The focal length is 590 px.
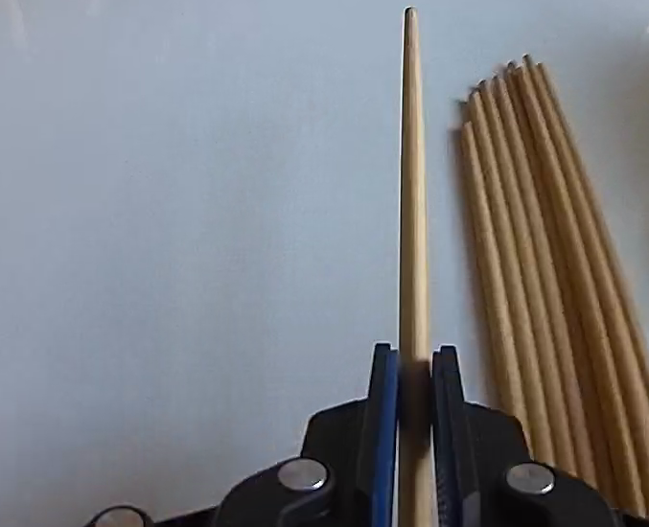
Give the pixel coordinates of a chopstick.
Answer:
(413, 187)

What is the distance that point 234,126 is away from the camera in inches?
9.03

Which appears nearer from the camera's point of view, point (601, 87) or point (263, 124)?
point (263, 124)

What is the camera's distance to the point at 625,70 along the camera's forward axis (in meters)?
0.276

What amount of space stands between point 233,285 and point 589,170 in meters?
0.158

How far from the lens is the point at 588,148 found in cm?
24.2

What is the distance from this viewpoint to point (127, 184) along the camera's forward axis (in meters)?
0.211

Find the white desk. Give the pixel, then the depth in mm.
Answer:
(81,168), 213 mm

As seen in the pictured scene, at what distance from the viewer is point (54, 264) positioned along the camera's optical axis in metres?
0.191

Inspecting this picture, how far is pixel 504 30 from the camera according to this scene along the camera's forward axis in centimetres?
28.2

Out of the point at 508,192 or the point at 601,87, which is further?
the point at 601,87

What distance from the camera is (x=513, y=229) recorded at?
8.25 inches

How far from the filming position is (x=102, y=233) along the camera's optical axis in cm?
19.9

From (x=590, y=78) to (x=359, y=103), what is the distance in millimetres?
128

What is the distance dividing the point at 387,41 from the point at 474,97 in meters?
0.054

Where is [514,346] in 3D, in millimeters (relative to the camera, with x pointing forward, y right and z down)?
(188, 63, 28)

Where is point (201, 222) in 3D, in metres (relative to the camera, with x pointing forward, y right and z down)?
(0.205, -0.044, -0.014)

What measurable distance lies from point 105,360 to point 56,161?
3.43 inches

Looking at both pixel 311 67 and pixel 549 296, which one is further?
pixel 311 67
